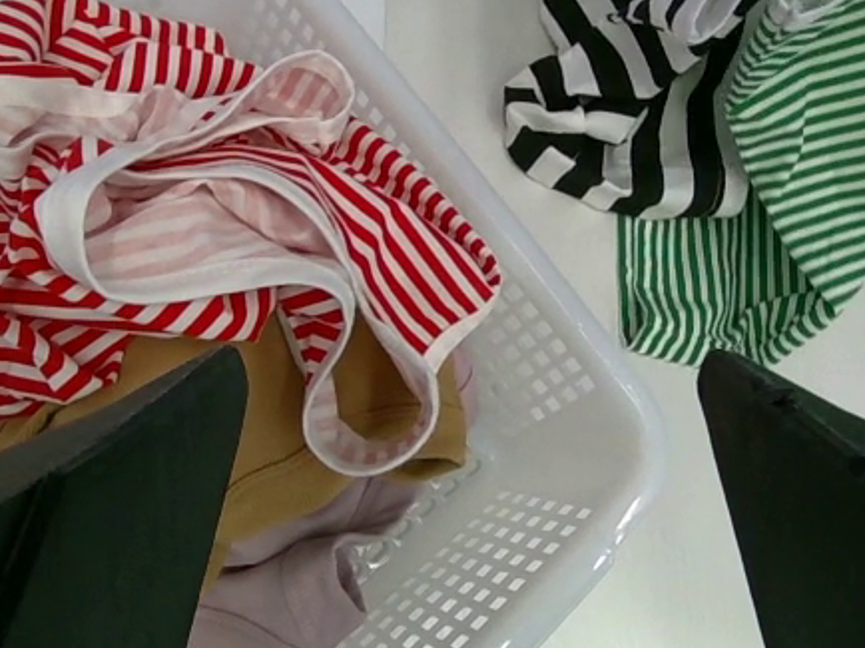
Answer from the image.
> how far from the basket @ 626,421 are the gripper tips right now
Give it in cm.
Approximately 20.4 cm
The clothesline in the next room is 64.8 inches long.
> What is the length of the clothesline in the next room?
The clothesline is 64.8 inches long.
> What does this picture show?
A gripper's dark fingers frame a white plastic basket holding red-striped, tan and pale mauve clothes, with black-and-white and green-and-white striped fabric lying beside it.
> After going 7.9 cm forward, am I still short of the tan garment @ 278,461?
No
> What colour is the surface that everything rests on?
The surface is white or off-white.
> Horizontal alignment with the tan garment @ 278,461 requires moving which way, left or right?
Left
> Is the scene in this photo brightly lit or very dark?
The scene is brightly lit.
